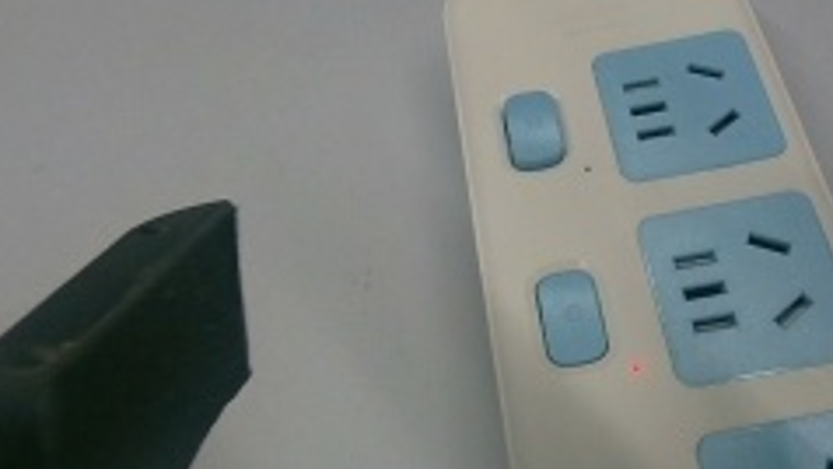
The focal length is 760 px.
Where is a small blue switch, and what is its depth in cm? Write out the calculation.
Pixel: (533, 113)
Opposite edges: (505, 135), (561, 126)
Apparent span = sqrt((561 - 505)^2 + (135 - 126)^2) = 57 px
True span ≈ 1.2 cm
Depth = focal length * true span / apparent span = 760 * 1.2 / 57 = 16.0 cm
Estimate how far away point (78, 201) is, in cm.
20.7
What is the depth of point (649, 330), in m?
0.138
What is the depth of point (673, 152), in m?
0.155
